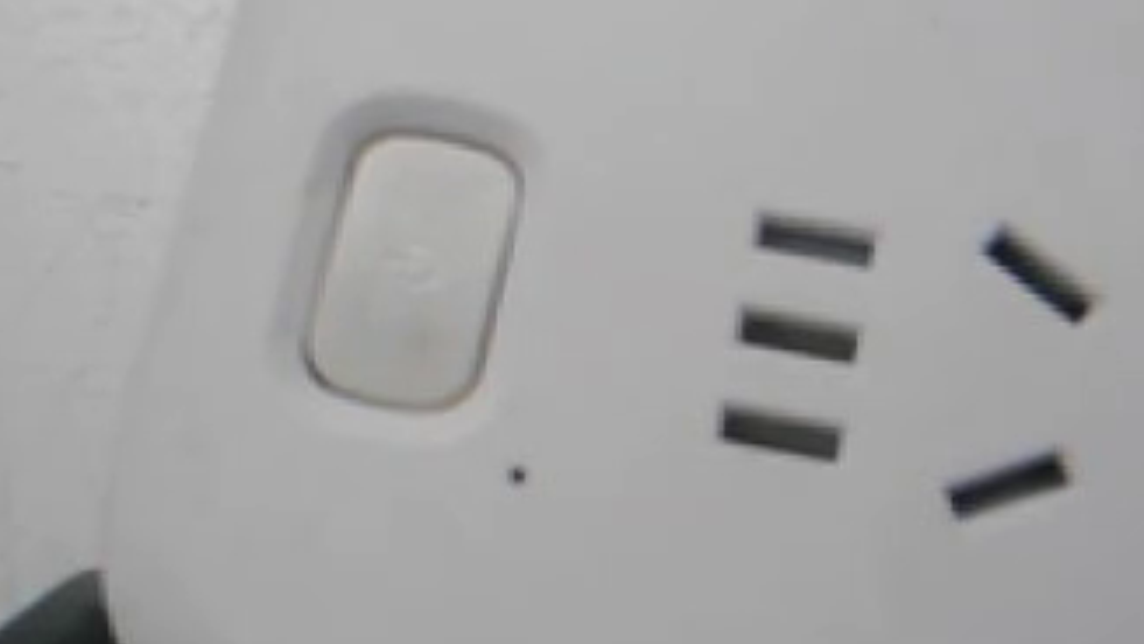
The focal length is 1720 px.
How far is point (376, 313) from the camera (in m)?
0.096
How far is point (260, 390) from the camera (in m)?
0.095
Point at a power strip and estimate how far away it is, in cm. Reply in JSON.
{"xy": [704, 386], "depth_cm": 9.4}
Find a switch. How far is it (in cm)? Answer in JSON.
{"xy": [414, 260], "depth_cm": 9.7}
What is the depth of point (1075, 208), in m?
0.097
